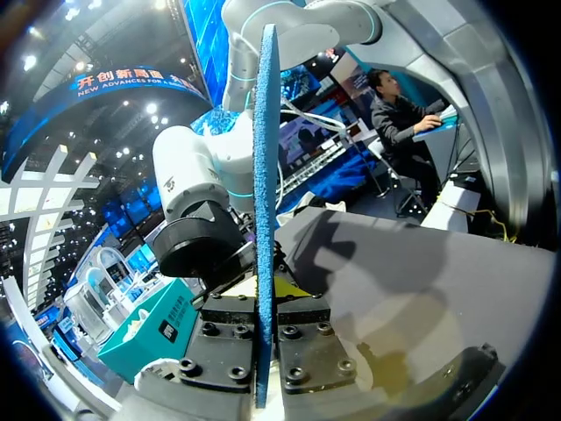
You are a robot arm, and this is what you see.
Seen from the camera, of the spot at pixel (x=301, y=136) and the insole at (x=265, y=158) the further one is the spot at pixel (x=301, y=136).
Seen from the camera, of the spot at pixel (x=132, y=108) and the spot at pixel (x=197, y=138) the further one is the spot at pixel (x=132, y=108).
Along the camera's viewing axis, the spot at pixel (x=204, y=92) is 13.6 feet out.
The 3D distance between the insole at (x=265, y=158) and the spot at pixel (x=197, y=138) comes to 0.9 feet.
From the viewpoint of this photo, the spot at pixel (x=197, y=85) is 13.0 feet away.
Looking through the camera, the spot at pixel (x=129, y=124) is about 11.5 feet away.
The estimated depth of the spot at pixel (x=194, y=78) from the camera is 12.2 feet.
